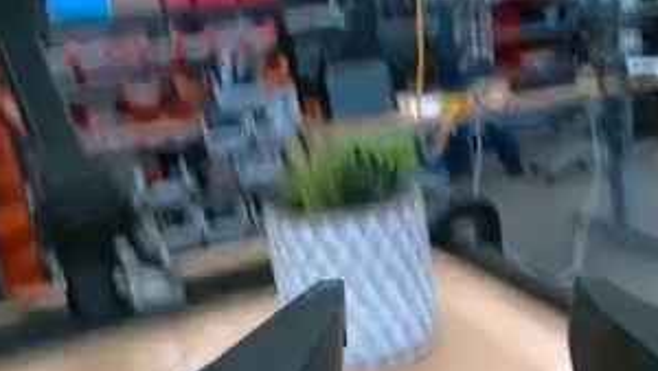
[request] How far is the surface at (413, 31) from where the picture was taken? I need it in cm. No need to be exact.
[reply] Approx. 251 cm.
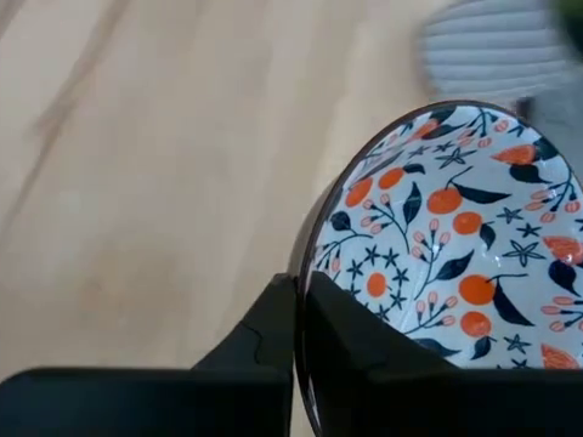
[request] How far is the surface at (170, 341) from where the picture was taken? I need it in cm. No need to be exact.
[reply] Approx. 24 cm.
